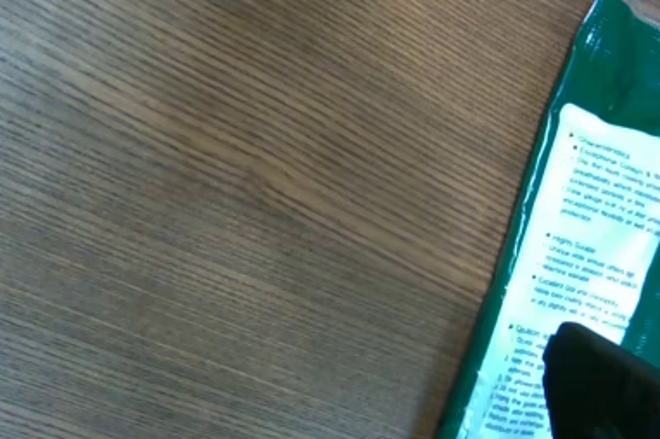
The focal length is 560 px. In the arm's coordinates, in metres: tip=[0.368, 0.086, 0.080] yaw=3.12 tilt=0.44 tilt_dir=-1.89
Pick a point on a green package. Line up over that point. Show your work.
Green package: at (655, 253)
Where the gripper would land: (217, 248)
Gap right in the image ≈ 0.159 m
Gap up in the image ≈ -0.003 m
Image right, in the arm's axes = (cos(yaw), sin(yaw)) = (cos(3.12), sin(3.12)) = (-1.000, 0.022)
Image up, in the arm's axes = (-sin(yaw), cos(yaw)) = (-0.022, -1.000)
Move = gap right × image right + gap up × image up = 0.159 × (-1.000, 0.022) + (-0.003) × (-0.022, -1.000) = (-0.159, 0.006) m
Goal = tip + move = (0.368, 0.086) + (-0.159, 0.006) = (0.209, 0.092) m
Distance to move = √((-0.159)² + 0.006²) = 0.159 m
Lined up already (within 0.02 m)? 0.159 ≥ 0.02, so no
